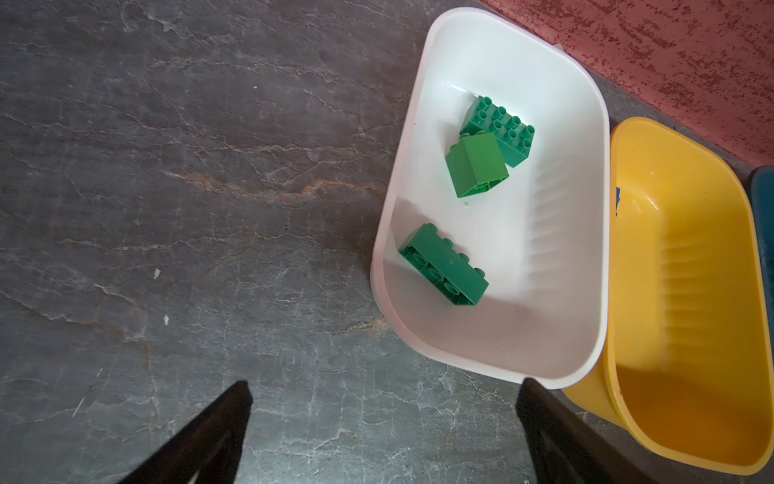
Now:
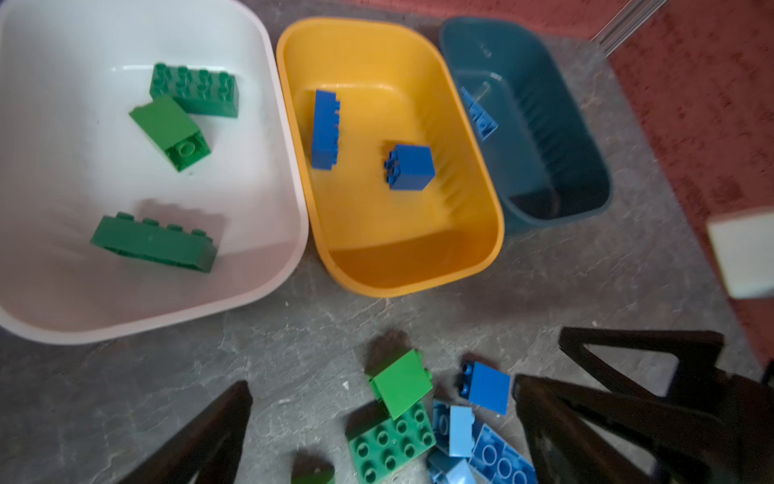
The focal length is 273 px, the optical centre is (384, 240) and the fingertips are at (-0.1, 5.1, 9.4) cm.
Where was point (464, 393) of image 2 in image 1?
out of view
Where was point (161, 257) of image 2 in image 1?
[452, 285]
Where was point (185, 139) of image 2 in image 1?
[488, 177]
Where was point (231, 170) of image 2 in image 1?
[491, 212]
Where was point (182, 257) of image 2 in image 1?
[467, 292]
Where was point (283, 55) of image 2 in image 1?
[615, 144]
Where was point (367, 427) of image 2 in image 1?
out of view
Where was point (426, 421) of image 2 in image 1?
out of view
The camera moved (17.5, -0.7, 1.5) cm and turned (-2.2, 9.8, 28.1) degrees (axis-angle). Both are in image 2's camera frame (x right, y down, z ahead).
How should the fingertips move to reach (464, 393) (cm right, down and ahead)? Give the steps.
Match in image 1: out of view, so can't triangulate
Depth ≈ 24.2 cm
Right of the camera ≈ 7.1 cm
Down from the camera ≈ 12.8 cm
Offset = (right, down, depth) - fingertips = (7.1, 12.8, 24.2) - (-0.1, 5.1, 9.4) = (7.2, 7.7, 14.8) cm
Between the fingers? no
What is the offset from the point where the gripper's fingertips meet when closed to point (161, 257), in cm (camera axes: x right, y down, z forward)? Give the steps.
Match in image 1: (452, 285)
Lens distortion: small
Corrected for the turn = (452, 285) rotated by (2.2, -9.8, -28.1) degrees = (416, 248)
Parallax in x = 416 - 161 = 255 px
Pixels from centre = 416 - 384 = 32 px
Depth = (focal length · move right - pixels from centre · move ahead) / parallax = (273 · 17.5 - 32 · 1.5) / 255 = (4777.5 - 48) / 255 = 4729.5 / 255 = 18.5 cm
Right of the camera = (x - centre x) · depth / focal length = (161 - 384) · 18.5 / 273 = -15.1 cm
Down from the camera = (y - centre y) · depth / focal length = (257 - 240) · 18.5 / 273 = 1.2 cm
Offset = (right, down, depth) - fingertips = (-15.1, 1.2, 18.5) - (-0.1, 5.1, 9.4) = (-15.0, -3.9, 9.1) cm
Between the fingers? no
